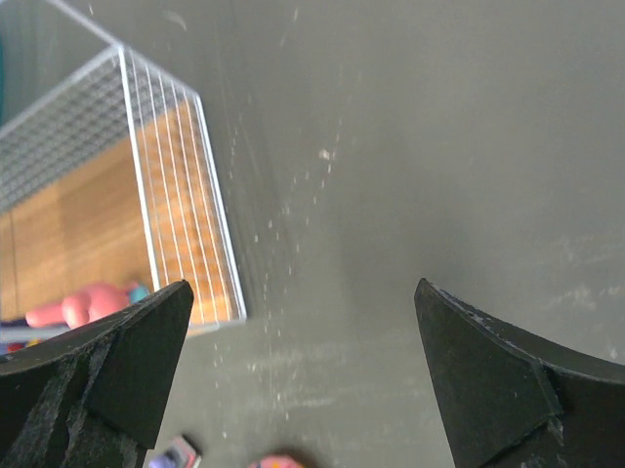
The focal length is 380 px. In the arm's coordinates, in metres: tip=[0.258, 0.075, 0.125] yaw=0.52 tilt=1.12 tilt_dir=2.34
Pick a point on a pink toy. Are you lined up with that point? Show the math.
Pink toy: at (96, 301)
Going straight down, the gripper lands at: (381, 297)
Offset right in the picture ≈ -0.190 m
Offset up in the picture ≈ -0.003 m
Picture right, in the arm's axes = (cos(yaw), sin(yaw)) = (cos(0.52), sin(0.52)) = (0.868, 0.497)
Picture up, in the arm's axes = (-sin(yaw), cos(yaw)) = (-0.497, 0.868)
Move = offset right × picture right + offset up × picture up = -0.190 × (0.868, 0.497) + (-0.003) × (-0.497, 0.868) = (-0.163, -0.097) m
Goal = tip + move = (0.258, 0.075) + (-0.163, -0.097) = (0.095, -0.022) m
Distance to move = √((-0.163)² + (-0.097)²) = 0.190 m
Lined up (within 0.02 m)? 0.190 ≥ 0.02, so no
